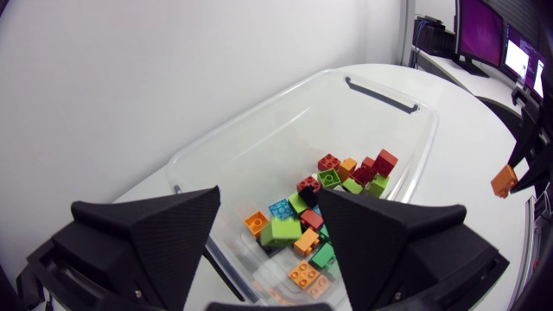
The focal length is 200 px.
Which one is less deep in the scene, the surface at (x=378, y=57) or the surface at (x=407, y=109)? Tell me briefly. That would be the surface at (x=407, y=109).
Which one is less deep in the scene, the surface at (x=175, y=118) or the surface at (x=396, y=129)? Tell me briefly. That would be the surface at (x=396, y=129).
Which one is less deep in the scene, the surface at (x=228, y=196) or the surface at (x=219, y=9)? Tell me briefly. That would be the surface at (x=228, y=196).
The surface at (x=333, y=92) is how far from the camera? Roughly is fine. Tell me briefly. The depth is 296 millimetres.
